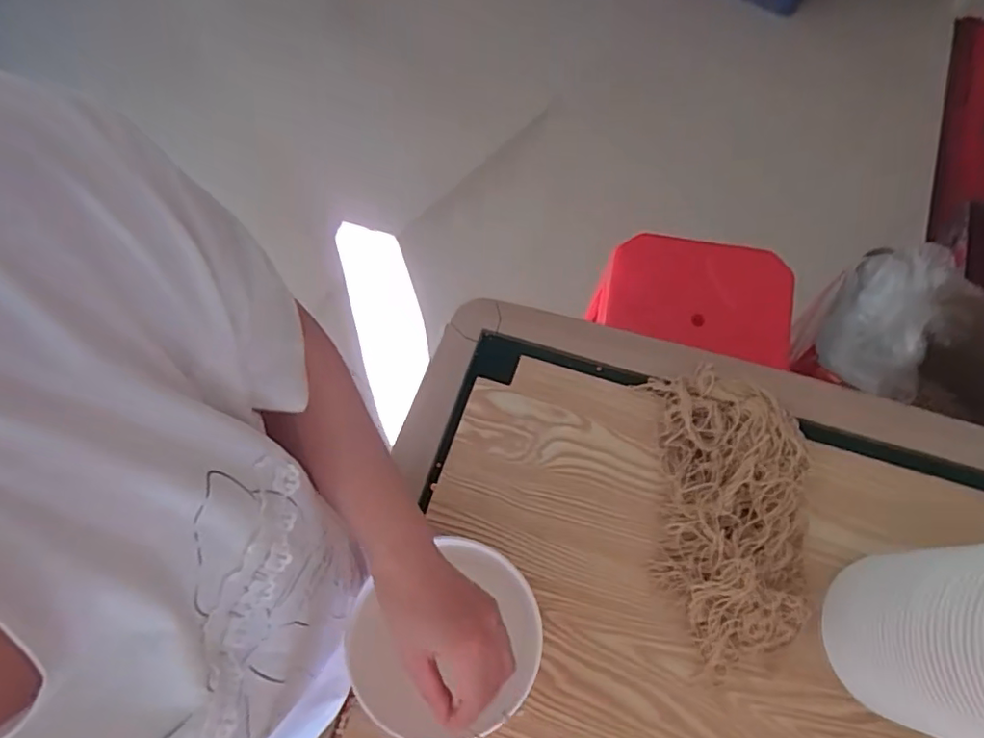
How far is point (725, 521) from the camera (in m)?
0.563
